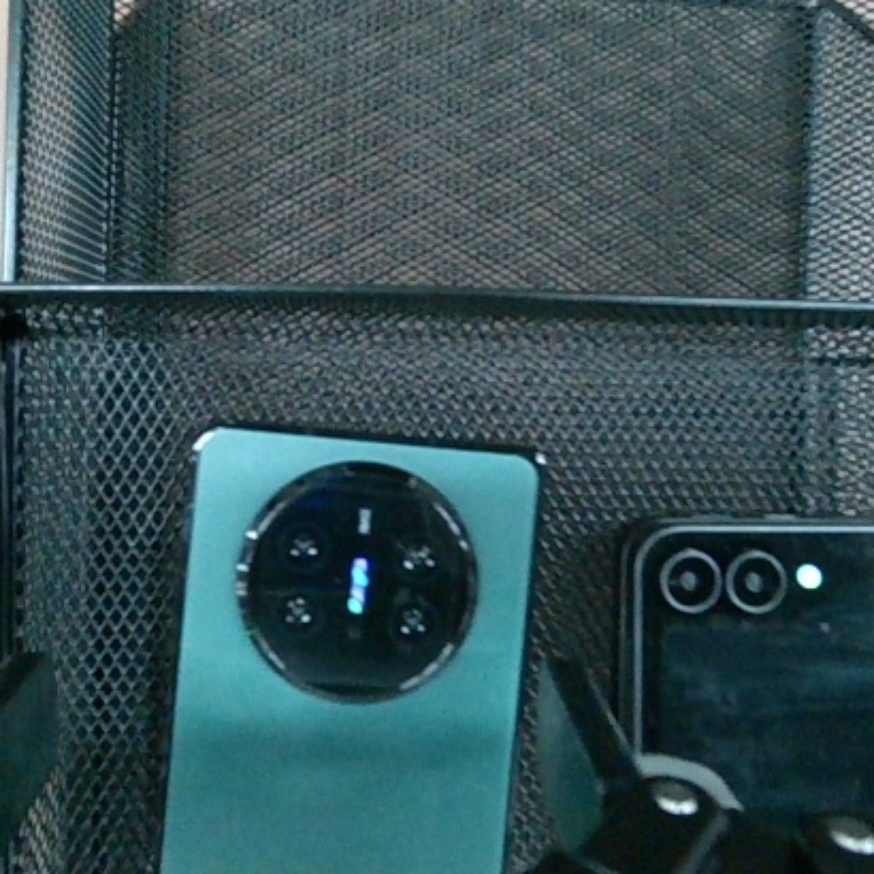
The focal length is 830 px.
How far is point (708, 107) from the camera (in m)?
0.304
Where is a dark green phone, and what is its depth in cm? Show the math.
Position in the image: (350, 683)
Edges: (180, 655), (518, 683)
Size in the image = √((518 − 180)² + (683 − 655)²) = 339 px
Real size ≈ 6.8 cm
Depth = focal length × real size ÷ size in the image = 830 × 6.8 ÷ 339 = 16.6 cm
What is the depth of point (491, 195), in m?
0.301
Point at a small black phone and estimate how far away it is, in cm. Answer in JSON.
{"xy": [802, 698], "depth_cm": 16.4}
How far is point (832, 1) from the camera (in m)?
0.294
